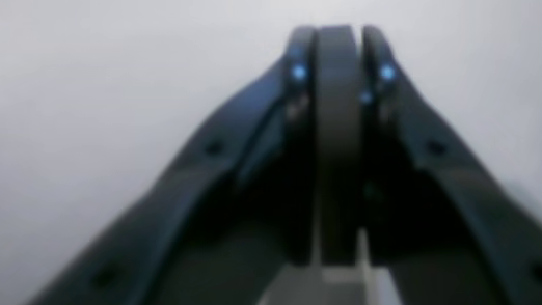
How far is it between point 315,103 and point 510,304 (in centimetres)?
4.9

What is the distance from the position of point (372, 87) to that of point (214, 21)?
43mm

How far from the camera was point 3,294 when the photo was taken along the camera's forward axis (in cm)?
12.0

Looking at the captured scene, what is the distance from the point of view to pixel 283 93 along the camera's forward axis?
3.80 inches

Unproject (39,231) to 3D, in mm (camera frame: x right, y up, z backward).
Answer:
(-45, -15, -120)

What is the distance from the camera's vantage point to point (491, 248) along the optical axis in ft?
0.210

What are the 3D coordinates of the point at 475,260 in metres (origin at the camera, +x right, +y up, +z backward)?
(0.024, -0.013, -0.066)

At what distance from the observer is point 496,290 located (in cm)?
6.1

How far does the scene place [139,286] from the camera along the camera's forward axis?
0.065 m

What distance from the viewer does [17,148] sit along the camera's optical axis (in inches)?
4.74

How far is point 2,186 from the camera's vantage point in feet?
0.394

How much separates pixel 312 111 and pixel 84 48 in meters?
0.054

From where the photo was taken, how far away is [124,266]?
0.068m

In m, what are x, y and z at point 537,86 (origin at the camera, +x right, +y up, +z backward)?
(0.065, 0.016, -0.130)

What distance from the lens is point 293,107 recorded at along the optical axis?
0.310 feet
